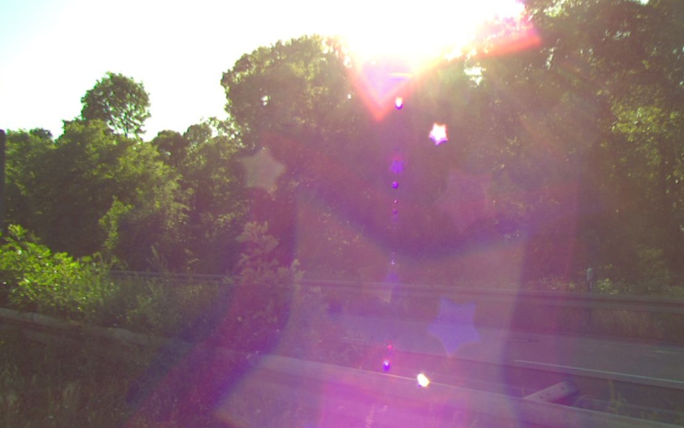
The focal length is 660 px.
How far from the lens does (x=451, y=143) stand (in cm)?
2136

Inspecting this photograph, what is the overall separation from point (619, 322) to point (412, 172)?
26.7 ft

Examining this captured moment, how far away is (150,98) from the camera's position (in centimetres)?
6588

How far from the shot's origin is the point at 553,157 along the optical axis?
2840cm

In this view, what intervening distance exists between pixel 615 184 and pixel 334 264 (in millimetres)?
13016

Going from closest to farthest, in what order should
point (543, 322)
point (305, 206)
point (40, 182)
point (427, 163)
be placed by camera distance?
1. point (543, 322)
2. point (427, 163)
3. point (305, 206)
4. point (40, 182)

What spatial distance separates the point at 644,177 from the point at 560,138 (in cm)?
638

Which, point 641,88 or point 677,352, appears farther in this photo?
point 641,88

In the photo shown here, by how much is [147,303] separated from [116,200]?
38.2 metres

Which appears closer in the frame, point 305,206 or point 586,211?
point 305,206

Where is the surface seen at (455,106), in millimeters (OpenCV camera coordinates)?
(3756, -3417, 21599)

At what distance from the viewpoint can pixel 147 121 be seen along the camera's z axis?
229 ft

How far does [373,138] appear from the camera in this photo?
20.3m

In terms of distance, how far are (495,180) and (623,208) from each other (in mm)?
12208

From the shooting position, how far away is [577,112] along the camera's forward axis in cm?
3020

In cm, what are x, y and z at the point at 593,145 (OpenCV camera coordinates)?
(1111, -296, 2845)

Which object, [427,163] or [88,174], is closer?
[427,163]

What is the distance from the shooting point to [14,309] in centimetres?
759

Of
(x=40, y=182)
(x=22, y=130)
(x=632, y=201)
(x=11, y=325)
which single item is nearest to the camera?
(x=11, y=325)

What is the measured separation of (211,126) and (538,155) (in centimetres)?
4958

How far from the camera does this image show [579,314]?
43.3 ft

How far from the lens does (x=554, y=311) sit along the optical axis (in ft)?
44.1

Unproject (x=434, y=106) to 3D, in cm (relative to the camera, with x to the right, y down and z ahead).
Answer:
(285, -319, 1996)
